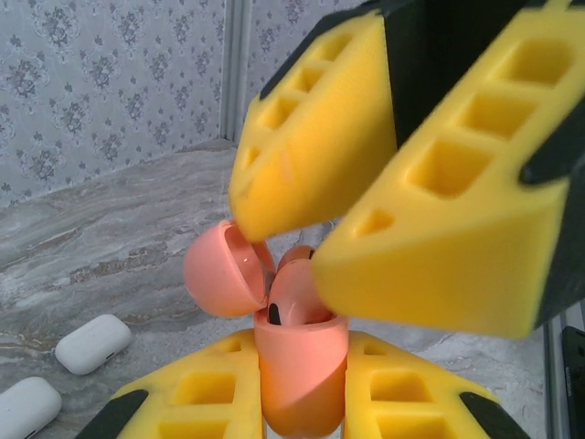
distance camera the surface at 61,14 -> approximately 49.1 cm
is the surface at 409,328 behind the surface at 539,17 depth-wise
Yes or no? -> yes
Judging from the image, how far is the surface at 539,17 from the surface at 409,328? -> approximately 41.7 cm
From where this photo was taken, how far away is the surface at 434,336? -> approximately 42.9 cm
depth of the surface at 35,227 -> approximately 47.8 cm
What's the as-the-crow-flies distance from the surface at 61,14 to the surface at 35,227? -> approximately 29.6 cm
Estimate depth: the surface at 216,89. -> approximately 82.1 cm
